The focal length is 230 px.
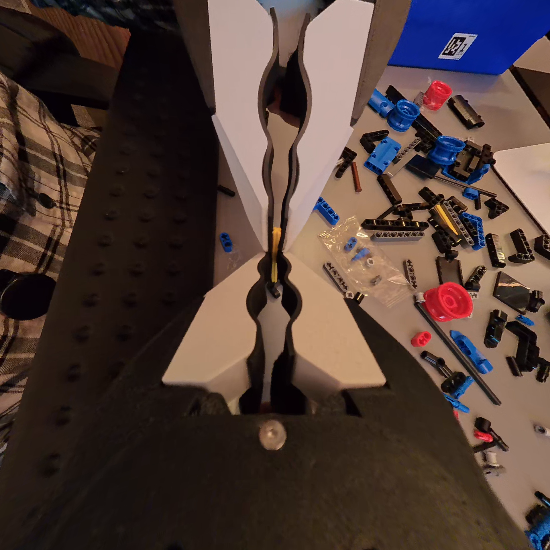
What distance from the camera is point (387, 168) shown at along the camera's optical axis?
267mm

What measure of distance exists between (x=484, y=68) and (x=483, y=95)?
61 millimetres

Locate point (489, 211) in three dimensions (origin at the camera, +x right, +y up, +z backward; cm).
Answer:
(24.8, 7.3, -26.6)

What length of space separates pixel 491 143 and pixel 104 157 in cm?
46.7

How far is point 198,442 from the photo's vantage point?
4.8 cm

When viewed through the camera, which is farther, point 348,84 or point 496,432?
point 496,432

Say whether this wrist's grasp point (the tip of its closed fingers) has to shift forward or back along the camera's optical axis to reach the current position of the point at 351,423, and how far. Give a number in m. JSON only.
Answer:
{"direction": "back", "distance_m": 0.101}

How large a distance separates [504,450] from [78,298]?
1.030 feet

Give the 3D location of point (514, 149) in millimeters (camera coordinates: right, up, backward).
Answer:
(326, 171, -315)

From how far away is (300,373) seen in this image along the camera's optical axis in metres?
0.072

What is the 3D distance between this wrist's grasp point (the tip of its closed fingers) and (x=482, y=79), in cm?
51.9

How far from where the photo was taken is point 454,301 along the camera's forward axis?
0.198 metres

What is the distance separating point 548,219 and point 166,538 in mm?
429

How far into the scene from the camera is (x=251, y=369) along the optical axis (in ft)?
0.232

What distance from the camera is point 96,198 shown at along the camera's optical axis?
6.87 inches

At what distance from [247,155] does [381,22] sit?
7.1 cm

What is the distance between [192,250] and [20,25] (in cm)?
51.3

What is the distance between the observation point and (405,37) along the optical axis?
0.317m

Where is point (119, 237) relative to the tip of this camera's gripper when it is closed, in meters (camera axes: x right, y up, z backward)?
(-0.112, 0.012, -0.013)

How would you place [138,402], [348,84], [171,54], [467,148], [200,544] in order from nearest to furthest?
[200,544] → [138,402] → [348,84] → [171,54] → [467,148]

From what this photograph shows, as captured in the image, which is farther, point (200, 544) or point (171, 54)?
point (171, 54)

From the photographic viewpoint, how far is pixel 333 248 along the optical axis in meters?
0.214

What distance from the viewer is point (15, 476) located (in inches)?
4.45

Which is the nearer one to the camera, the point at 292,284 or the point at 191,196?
the point at 292,284

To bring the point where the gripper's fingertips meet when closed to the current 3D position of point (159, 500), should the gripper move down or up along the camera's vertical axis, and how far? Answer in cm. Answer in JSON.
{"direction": "down", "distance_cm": 5.5}

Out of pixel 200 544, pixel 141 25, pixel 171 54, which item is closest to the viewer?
pixel 200 544

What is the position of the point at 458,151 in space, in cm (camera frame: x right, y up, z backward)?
(20.8, 14.1, -26.2)
